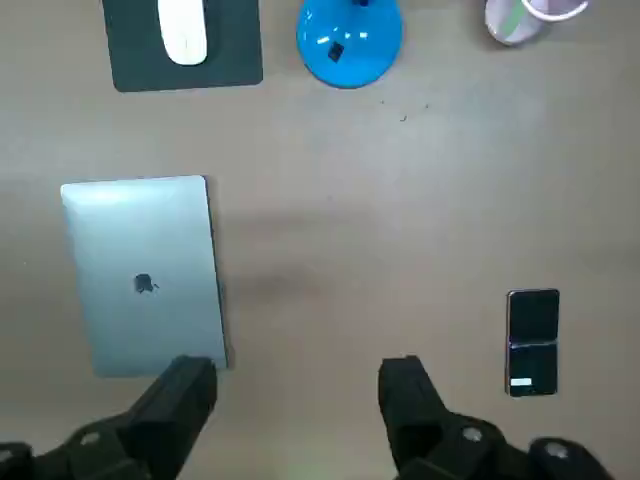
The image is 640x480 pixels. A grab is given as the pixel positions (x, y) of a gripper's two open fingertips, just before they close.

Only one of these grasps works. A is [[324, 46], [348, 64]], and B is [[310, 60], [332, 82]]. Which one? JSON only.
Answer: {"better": "A", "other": "misses"}

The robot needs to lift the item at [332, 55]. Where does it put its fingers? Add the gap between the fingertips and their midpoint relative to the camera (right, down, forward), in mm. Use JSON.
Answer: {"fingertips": [[324, 49], [347, 64]], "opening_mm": 36, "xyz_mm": [17, -246, 507]}

